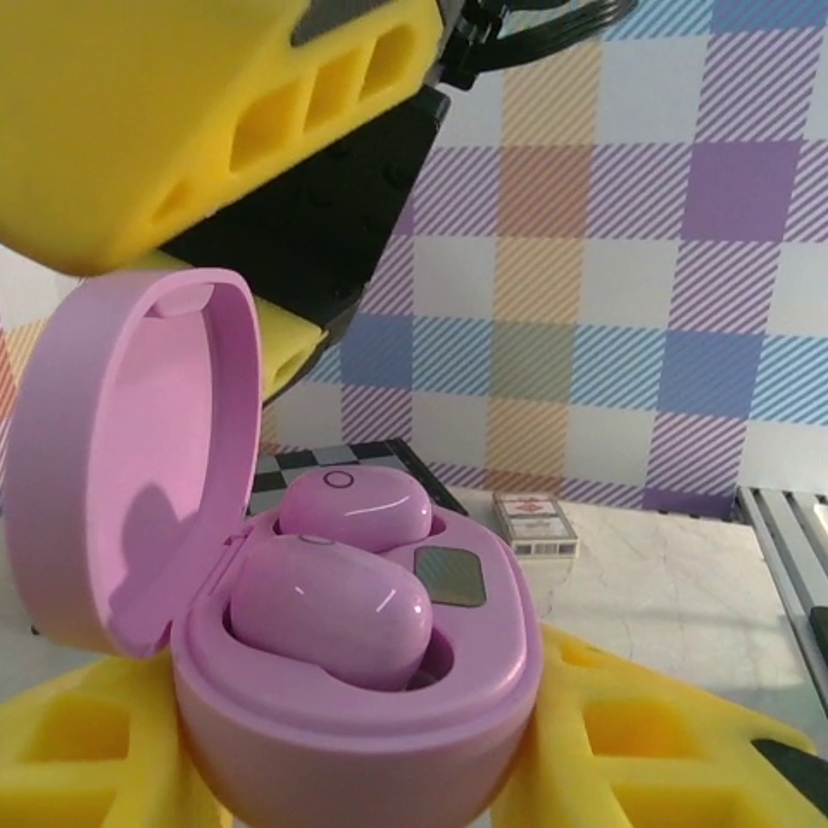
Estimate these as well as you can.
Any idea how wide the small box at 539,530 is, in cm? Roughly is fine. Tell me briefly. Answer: Width-wise, the small box at 539,530 comes in at 6 centimetres.
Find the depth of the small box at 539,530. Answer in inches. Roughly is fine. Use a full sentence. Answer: The small box at 539,530 is at a depth of 24 inches.
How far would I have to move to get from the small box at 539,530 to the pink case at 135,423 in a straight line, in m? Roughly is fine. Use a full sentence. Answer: The segment joining the small box at 539,530 and the pink case at 135,423 has a length of 0.56 metres.
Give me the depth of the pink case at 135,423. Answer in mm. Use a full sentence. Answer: From the viewpoint of this photo, the pink case at 135,423 is 80 millimetres away.
